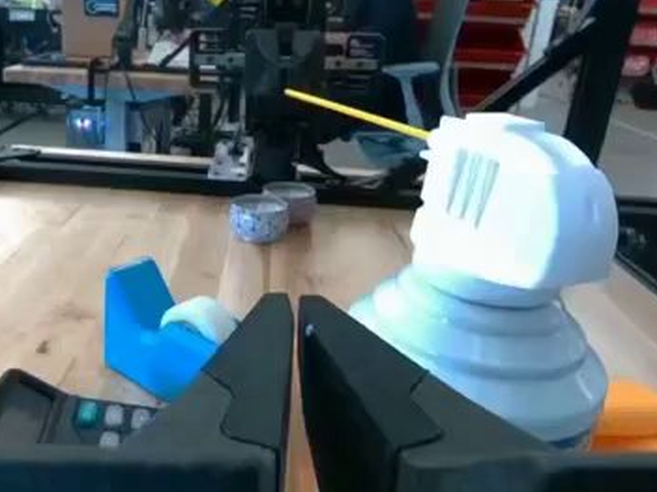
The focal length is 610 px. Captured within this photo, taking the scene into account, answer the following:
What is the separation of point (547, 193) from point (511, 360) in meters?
0.05

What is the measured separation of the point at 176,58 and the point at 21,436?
2265mm

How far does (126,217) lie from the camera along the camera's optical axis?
0.65 m

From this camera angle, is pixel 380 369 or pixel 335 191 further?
pixel 335 191

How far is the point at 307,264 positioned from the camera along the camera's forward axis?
23.27 inches

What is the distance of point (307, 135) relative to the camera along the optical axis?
0.73 metres

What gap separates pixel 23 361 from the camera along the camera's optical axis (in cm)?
38.4

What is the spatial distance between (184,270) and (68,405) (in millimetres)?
264

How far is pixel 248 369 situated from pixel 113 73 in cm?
223.3

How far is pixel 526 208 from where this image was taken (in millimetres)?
168

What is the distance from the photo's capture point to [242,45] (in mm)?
574

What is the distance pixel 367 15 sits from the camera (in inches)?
108.60

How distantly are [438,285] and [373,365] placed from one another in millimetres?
109

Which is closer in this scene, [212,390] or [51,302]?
[212,390]

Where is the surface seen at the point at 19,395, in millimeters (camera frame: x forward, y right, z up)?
(287, -154, -76)

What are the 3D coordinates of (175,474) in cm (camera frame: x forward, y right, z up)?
(3.4, -0.9, -1.3)

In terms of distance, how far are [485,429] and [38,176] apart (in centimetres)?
77.5

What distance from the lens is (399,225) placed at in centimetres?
72.7

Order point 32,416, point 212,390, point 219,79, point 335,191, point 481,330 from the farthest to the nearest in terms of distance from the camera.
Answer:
point 335,191 > point 219,79 > point 32,416 > point 481,330 > point 212,390

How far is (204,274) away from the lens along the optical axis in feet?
1.79

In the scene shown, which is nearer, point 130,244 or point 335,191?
point 130,244

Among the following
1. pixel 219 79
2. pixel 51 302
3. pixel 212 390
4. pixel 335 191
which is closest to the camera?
pixel 212 390

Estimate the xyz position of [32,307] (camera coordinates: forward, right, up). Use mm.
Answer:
(449, -232, -49)
